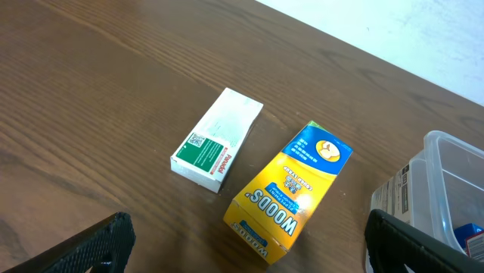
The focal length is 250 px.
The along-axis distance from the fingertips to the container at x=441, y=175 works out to 8.4 centimeters.
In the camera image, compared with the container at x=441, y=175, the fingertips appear lower.
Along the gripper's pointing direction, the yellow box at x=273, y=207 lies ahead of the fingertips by 8.2 centimeters.
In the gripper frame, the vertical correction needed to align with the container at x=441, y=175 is 3.6 centimeters down.
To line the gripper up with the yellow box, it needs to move 2.4 centimeters to the right.
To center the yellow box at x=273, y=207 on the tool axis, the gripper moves 2.4 centimeters to the right and 6.5 centimeters down.
